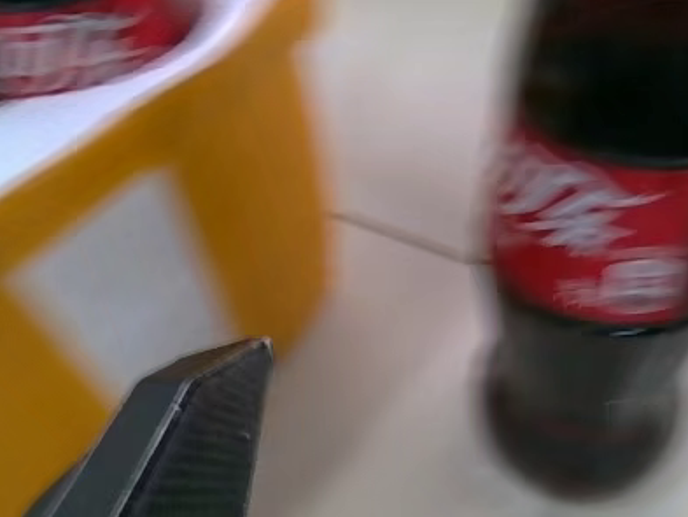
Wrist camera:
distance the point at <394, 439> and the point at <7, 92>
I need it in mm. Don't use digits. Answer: one hundred thirty-two millimetres
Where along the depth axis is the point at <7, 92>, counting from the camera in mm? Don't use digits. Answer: one hundred fifty-four millimetres
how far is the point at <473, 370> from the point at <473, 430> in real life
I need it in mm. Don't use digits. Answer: twenty-one millimetres
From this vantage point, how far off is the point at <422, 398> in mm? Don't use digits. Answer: two hundred eleven millimetres
